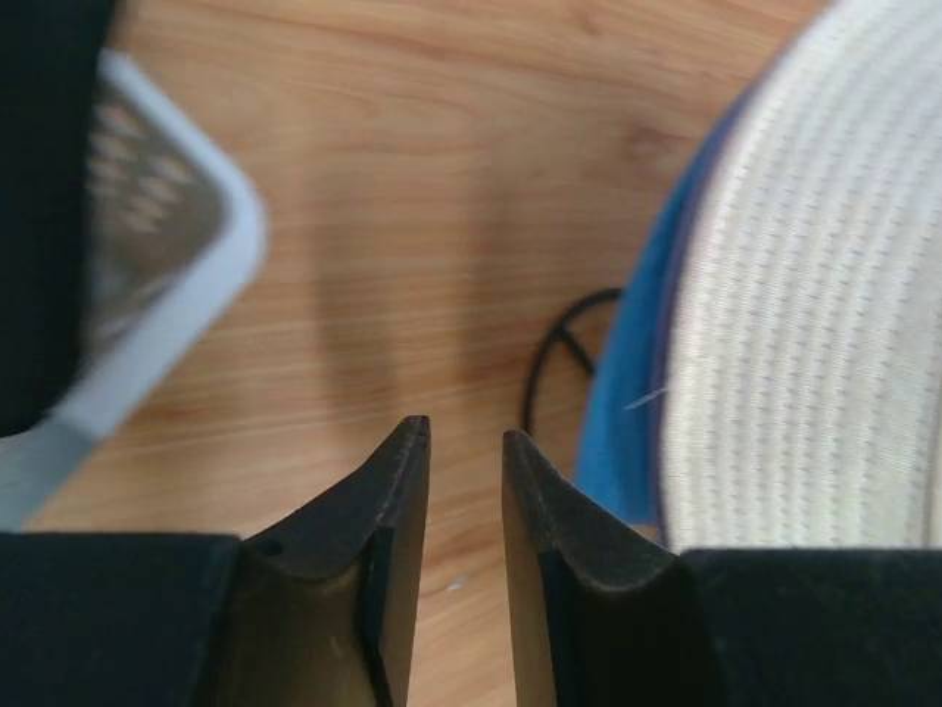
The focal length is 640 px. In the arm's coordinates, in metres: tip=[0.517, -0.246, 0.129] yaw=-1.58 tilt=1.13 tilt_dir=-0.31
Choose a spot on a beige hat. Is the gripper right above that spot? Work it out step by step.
Beige hat: at (870, 420)
Going straight down, the gripper lands at: (312, 445)
Gap right in the image ~ 0.077 m
Gap up in the image ~ 0.006 m
Image right, in the arm's axes = (cos(yaw), sin(yaw)) = (cos(-1.58), sin(-1.58)) = (-0.009, -1.000)
Image up, in the arm's axes = (-sin(yaw), cos(yaw)) = (1.000, -0.009)
Move = gap right * image right + gap up * image up = 0.077 * (-0.009, -1.000) + 0.006 * (1.000, -0.009) = (0.005, -0.077) m
Target = tip + move = (0.517, -0.246) + (0.005, -0.077) = (0.522, -0.323) m
Distance to move = sqrt(0.005**2 + (-0.077)**2) = 0.077 m
Lined up (within 0.02 m)? 0.077 >= 0.02, so no
